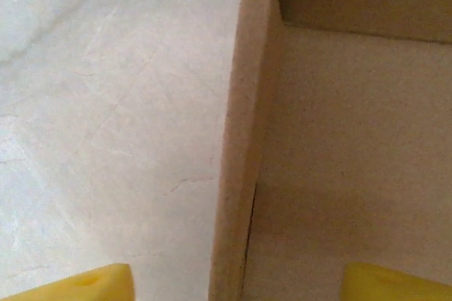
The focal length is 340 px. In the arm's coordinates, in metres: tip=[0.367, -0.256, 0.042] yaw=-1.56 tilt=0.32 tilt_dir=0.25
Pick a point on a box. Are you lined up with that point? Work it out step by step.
Box: at (368, 152)
Spot straight below the gripper: (237, 281)
Offset right in the image ≈ 0.039 m
Offset up in the image ≈ 0.034 m
Image right, in the arm's axes = (cos(yaw), sin(yaw)) = (cos(-1.56), sin(-1.56)) = (0.011, -1.000)
Image up, in the arm's axes = (-sin(yaw), cos(yaw)) = (1.000, 0.011)
Move = offset right · image right + offset up · image up = 0.039 · (0.011, -1.000) + 0.034 · (1.000, 0.011) = (0.034, -0.039) m
New position = tip + move = (0.367, -0.256) + (0.034, -0.039) = (0.401, -0.295) m
Distance to move = √(0.034² + (-0.039)²) = 0.052 m
Lined up (within 0.02 m)? 0.052 ≥ 0.02, so no
